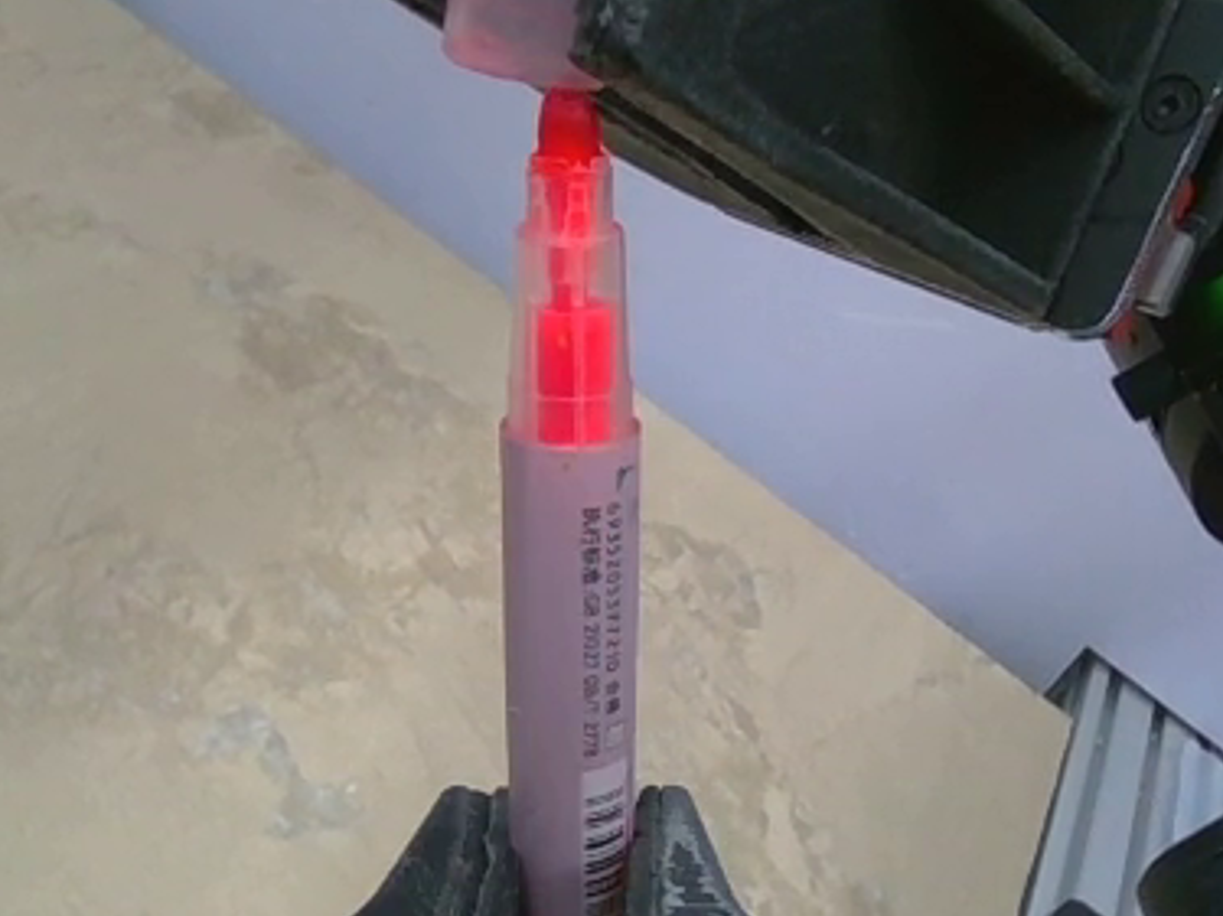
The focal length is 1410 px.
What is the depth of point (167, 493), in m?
0.530
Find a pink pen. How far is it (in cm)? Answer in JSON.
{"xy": [572, 392], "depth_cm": 10.4}
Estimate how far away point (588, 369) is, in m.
0.104
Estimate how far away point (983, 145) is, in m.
0.147
